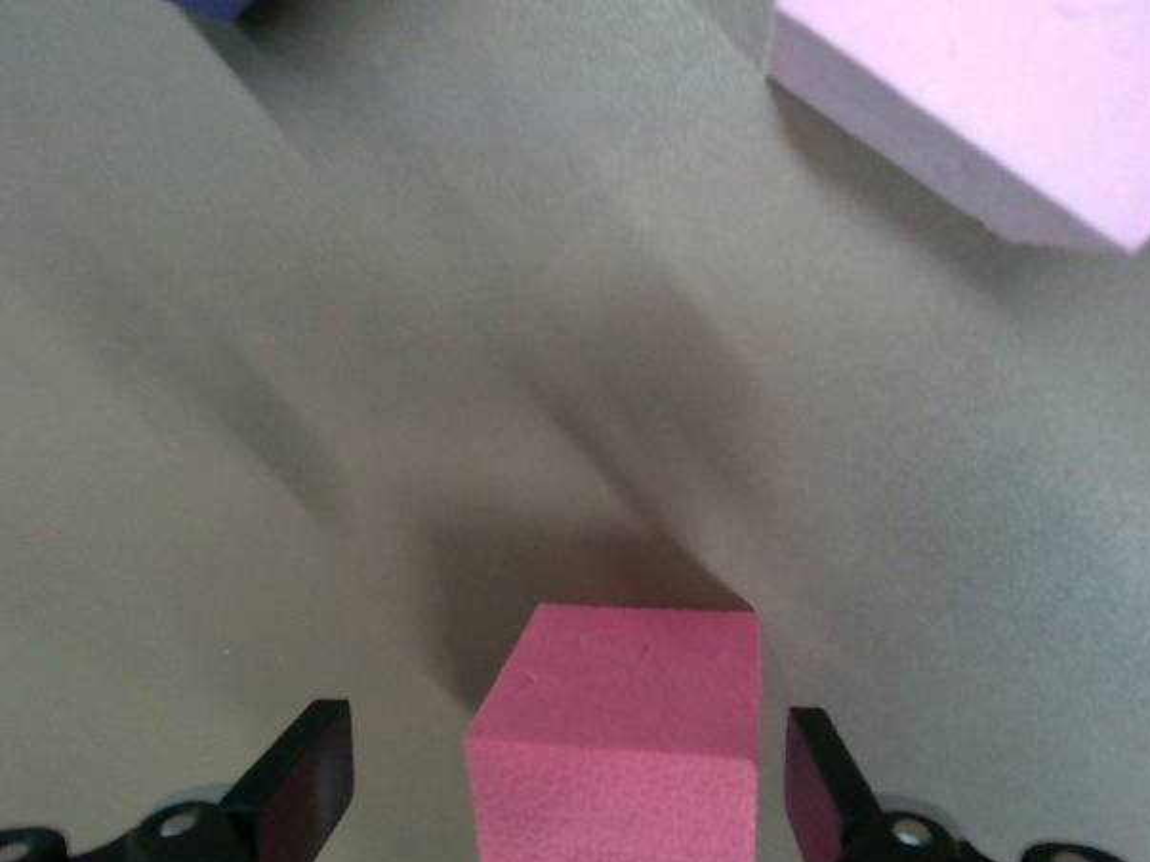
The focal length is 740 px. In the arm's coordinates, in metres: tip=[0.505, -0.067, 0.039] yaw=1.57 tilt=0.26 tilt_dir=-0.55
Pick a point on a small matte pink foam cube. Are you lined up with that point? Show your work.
Small matte pink foam cube: pixel (613, 738)
Where the gripper would land: (569, 745)
Gap right in the picture ~ 0.011 m
Gap up in the picture ~ 0.011 m
Picture right, in the arm's axes = (cos(yaw), sin(yaw)) = (cos(1.57), sin(1.57)) = (0.001, 1.000)
Picture up, in the arm's axes = (-sin(yaw), cos(yaw)) = (-1.000, 0.001)
Move = gap right * picture right + gap up * picture up = 0.011 * (0.001, 1.000) + 0.011 * (-1.000, 0.001) = (-0.011, 0.011) m
Target = tip + move = (0.505, -0.067) + (-0.011, 0.011) = (0.494, -0.056) m
Length of the move = sqrt((-0.011)**2 + 0.011**2) = 0.016 m
Lined up (within 0.02 m)? 0.016 < 0.02, so yes
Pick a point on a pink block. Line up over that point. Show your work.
Pink block: pixel (1061, 119)
Where the gripper would land: (569, 745)
Gap right in the picture ~ 0.076 m
Gap up in the picture ~ 0.123 m
Picture right, in the arm's axes = (cos(yaw), sin(yaw)) = (cos(1.57), sin(1.57)) = (0.001, 1.000)
Picture up, in the arm's axes = (-sin(yaw), cos(yaw)) = (-1.000, 0.001)
Move = gap right * picture right + gap up * picture up = 0.076 * (0.001, 1.000) + 0.123 * (-1.000, 0.001) = (-0.123, 0.076) m
Target = tip + move = (0.505, -0.067) + (-0.123, 0.076) = (0.382, 0.009) m
Length of the move = sqrt((-0.123)**2 + 0.076**2) = 0.145 m
Lined up before moving (within 0.02 m)? 0.145 >= 0.02, so no
